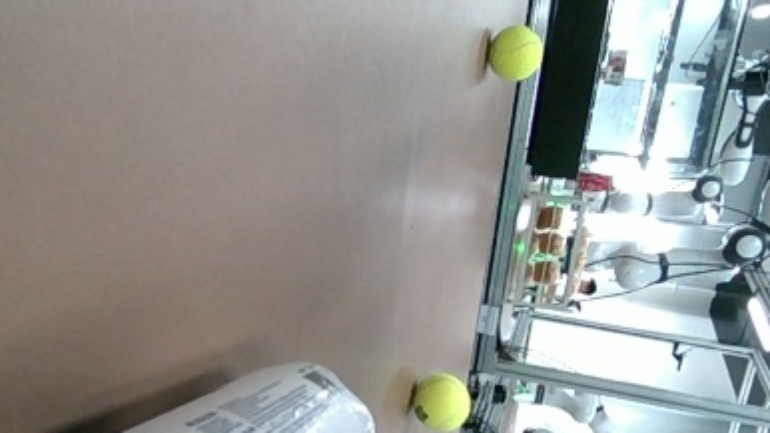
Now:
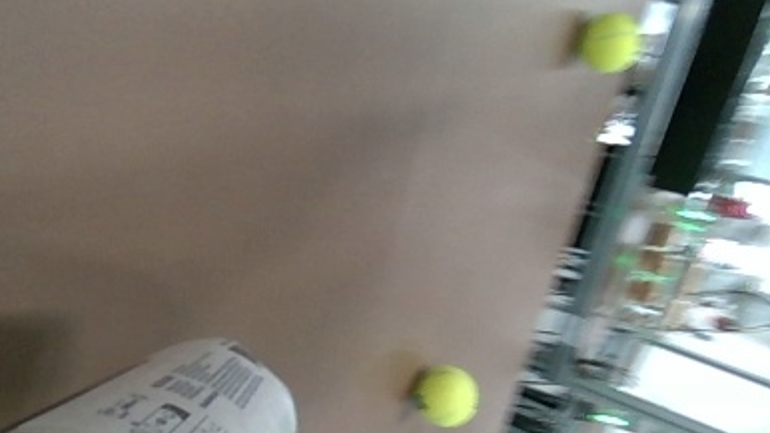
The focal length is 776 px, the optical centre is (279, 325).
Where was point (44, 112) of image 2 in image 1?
[211, 199]
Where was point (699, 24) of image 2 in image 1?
[546, 24]
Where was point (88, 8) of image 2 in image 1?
[234, 96]
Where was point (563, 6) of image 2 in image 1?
[479, 27]
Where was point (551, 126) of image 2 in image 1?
[477, 136]
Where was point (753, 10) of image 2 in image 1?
[602, 7]
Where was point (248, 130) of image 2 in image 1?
[320, 185]
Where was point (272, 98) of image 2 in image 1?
[332, 152]
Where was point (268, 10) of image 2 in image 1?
[329, 73]
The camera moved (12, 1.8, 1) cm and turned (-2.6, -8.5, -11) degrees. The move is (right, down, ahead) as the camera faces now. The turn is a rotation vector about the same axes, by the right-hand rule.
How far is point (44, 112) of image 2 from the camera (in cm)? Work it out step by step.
Same point in image 1: (211, 199)
Lens distortion: small
Without the rotation = (211, 199) rotated by (2.6, 8.5, 11) degrees = (355, 163)
Shift in x = 355 − 44 = 311 px
Pixels from centre = 355 − 279 = 76 px
Depth = (focal length × move right − pixels from centre × move ahead) / shift = (776 × 12 − 76 × 1) / 311 = (9312 − 76) / 311 = 9236 / 311 = 29.7 cm
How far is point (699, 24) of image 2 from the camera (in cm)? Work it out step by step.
Same point in image 1: (546, 24)
Lens distortion: small
Without the rotation = (546, 24) rotated by (2.6, 8.5, 11) degrees = (751, 33)
Shift in x = 751 − 699 = 52 px
Pixels from centre = 751 − 279 = 472 px
Depth = (focal length × move right − pixels from centre × move ahead) / shift = (776 × 12 − 472 × 1) / 52 = (9312 − 472) / 52 = 8840 / 52 = 170.0 cm
